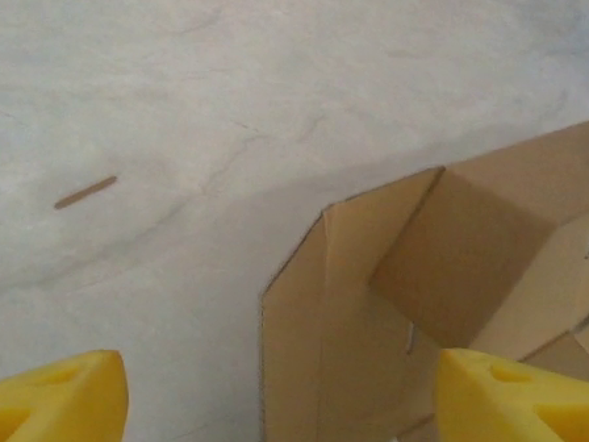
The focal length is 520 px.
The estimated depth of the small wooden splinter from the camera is 31 cm.
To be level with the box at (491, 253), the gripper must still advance 8 cm.
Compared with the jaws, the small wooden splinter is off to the left.
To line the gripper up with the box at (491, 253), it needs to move 7 cm to the right.
